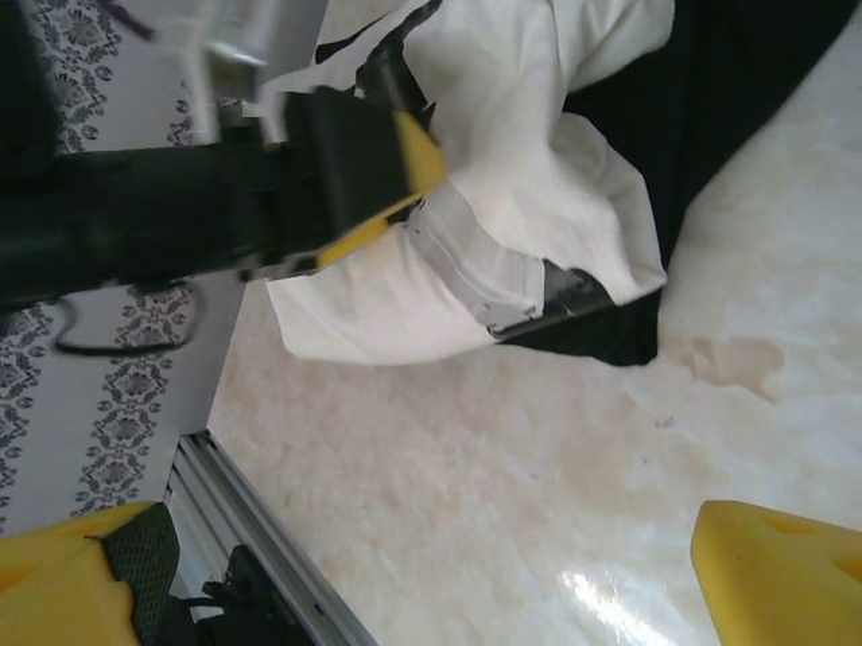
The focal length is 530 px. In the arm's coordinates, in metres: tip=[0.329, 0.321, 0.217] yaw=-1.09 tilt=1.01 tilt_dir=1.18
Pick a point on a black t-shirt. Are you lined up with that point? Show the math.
Black t-shirt: at (734, 108)
Where the gripper would land if lowered vertically: (759, 487)
Gap right in the picture ~ 0.017 m (measured parallel to the ground, though from here the point appears left of the landing spot)
Gap up in the picture ~ 0.178 m
Picture right, in the arm's axes = (cos(yaw), sin(yaw)) = (cos(-1.09), sin(-1.09)) = (0.462, -0.887)
Picture up, in the arm's axes = (-sin(yaw), cos(yaw)) = (0.887, 0.462)
Move = gap right * picture right + gap up * picture up = 0.017 * (0.462, -0.887) + 0.178 * (0.887, 0.462) = (0.166, 0.067) m
Target = tip + move = (0.329, 0.321) + (0.166, 0.067) = (0.495, 0.388) m
Length of the move = sqrt(0.166**2 + 0.067**2) = 0.179 m
Lined up (within 0.02 m)? 0.179 >= 0.02, so no
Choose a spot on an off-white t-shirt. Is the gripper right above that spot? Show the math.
Off-white t-shirt: at (511, 175)
Where the gripper would land if lowered vertically: (759, 487)
Gap right in the picture ~ -0.056 m
Gap up in the picture ~ 0.136 m
Picture right, in the arm's axes = (cos(yaw), sin(yaw)) = (cos(-1.09), sin(-1.09)) = (0.462, -0.887)
Picture up, in the arm's axes = (-sin(yaw), cos(yaw)) = (0.887, 0.462)
Move = gap right * picture right + gap up * picture up = -0.056 * (0.462, -0.887) + 0.136 * (0.887, 0.462) = (0.095, 0.113) m
Target = tip + move = (0.329, 0.321) + (0.095, 0.113) = (0.424, 0.434) m
Length of the move = sqrt(0.095**2 + 0.113**2) = 0.148 m
Lined up (within 0.02 m)? 0.148 >= 0.02, so no
